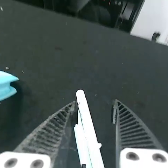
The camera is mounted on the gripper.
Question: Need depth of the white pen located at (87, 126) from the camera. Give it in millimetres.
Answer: About 132 mm from the camera.

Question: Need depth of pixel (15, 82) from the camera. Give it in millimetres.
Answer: About 227 mm from the camera.

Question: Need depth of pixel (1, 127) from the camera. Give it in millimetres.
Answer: About 185 mm from the camera.

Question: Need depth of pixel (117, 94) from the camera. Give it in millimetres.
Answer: About 237 mm from the camera.

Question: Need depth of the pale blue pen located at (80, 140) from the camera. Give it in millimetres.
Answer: About 132 mm from the camera.

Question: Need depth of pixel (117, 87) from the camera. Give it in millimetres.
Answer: About 247 mm from the camera.

